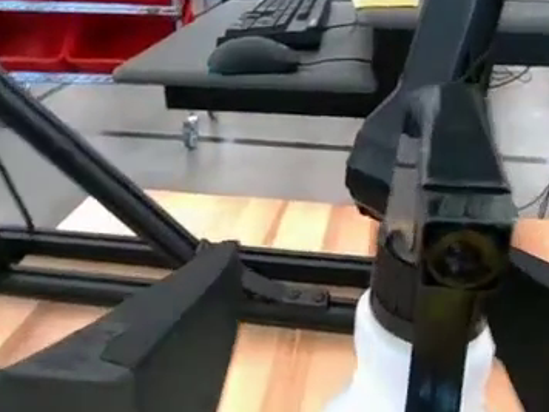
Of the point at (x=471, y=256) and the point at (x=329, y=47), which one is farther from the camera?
the point at (x=329, y=47)
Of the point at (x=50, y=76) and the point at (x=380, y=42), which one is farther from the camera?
the point at (x=50, y=76)
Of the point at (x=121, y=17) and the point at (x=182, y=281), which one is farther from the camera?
the point at (x=121, y=17)
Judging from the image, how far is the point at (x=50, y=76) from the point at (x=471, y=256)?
296 centimetres
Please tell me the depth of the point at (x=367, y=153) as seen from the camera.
30 centimetres
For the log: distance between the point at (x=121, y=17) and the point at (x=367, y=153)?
255 centimetres
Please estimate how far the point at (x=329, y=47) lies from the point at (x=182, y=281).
76 centimetres
